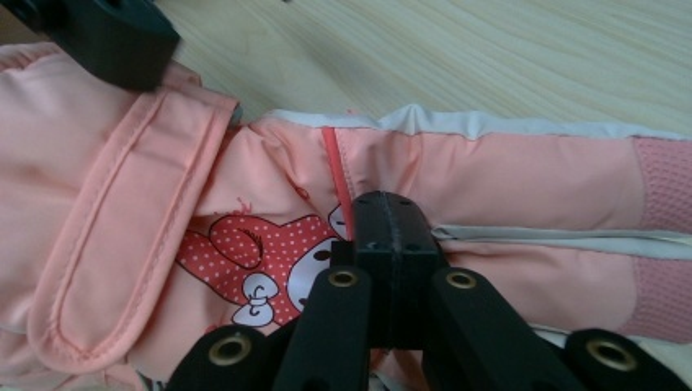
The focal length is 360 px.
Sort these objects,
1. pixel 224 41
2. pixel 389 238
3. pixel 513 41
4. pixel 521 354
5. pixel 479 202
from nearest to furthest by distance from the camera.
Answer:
pixel 521 354 < pixel 389 238 < pixel 479 202 < pixel 513 41 < pixel 224 41

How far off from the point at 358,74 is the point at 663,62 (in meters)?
0.169

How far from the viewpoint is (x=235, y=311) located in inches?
3.83

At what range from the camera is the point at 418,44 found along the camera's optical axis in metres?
0.222

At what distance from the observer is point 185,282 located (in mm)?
96

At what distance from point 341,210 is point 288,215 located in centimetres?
1.6

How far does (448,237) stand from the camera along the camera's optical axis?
4.33 inches

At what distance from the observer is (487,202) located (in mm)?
100

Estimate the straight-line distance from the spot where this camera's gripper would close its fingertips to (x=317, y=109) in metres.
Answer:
0.106

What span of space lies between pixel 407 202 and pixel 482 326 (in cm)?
4.6

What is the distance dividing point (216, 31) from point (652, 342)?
0.281 m

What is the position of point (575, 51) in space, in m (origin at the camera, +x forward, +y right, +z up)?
(0.207, 0.135, 0.085)

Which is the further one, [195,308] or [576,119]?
[576,119]

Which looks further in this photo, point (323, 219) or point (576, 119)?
point (576, 119)

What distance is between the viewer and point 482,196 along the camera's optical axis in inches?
3.89

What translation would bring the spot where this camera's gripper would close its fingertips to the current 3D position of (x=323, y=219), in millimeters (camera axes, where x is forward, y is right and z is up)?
(-2, -15, -1)

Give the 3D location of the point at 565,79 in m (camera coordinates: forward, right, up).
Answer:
(0.196, 0.122, 0.065)

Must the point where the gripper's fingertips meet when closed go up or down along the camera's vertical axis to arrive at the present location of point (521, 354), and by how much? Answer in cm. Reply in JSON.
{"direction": "down", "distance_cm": 1.6}

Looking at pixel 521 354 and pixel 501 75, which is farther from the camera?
pixel 501 75

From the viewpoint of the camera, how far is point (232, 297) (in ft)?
0.321

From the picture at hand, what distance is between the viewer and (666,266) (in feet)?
0.319

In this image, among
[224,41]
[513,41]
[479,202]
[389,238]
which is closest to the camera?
[389,238]

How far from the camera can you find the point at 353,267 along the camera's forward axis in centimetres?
7.2

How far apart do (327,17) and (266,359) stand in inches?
9.50

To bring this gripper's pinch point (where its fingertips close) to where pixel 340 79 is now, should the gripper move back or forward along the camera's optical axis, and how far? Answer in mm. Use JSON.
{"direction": "forward", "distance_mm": 99}

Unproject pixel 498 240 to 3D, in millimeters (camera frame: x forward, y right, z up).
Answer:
(106, 46, -14)

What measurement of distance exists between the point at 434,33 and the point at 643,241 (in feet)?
0.574
